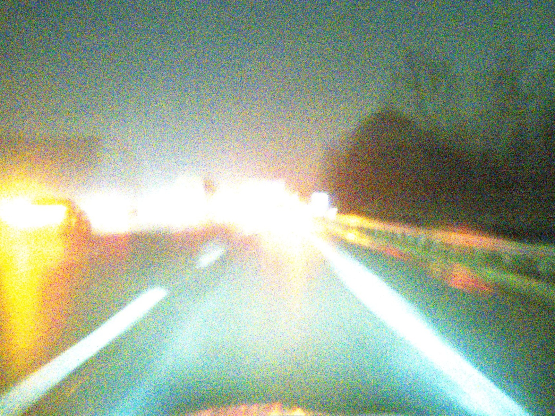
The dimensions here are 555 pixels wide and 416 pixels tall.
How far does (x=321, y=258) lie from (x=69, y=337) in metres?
10.4

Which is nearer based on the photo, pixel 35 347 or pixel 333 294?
pixel 35 347

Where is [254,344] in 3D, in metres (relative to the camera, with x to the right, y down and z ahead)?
(-0.26, 1.48, 6.36)

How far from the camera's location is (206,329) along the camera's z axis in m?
7.10

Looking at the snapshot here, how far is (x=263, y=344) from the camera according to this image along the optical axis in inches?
248

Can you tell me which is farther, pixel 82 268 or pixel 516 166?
pixel 516 166

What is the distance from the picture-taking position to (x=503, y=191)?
68.4 ft

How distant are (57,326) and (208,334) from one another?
197 centimetres

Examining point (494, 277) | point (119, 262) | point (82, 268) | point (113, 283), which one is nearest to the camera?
point (113, 283)

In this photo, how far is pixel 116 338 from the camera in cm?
658

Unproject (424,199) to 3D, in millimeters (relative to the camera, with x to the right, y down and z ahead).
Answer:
(8425, -466, 31897)

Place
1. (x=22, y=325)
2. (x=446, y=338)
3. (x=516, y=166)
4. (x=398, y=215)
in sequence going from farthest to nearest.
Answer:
(x=398, y=215), (x=516, y=166), (x=22, y=325), (x=446, y=338)

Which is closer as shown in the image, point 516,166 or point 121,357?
point 121,357

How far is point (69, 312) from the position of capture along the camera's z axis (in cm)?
793

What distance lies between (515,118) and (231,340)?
18185 mm

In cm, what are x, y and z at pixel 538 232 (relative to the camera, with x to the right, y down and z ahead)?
(864, 78, 1842)

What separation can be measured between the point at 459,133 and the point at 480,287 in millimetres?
15420

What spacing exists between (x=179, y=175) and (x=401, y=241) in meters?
31.3

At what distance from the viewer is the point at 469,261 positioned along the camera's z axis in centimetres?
1416

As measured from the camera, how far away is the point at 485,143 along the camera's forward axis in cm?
2534

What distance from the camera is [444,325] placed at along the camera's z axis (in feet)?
23.6

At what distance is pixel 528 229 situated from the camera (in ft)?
69.2

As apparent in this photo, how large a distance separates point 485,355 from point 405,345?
0.83 m
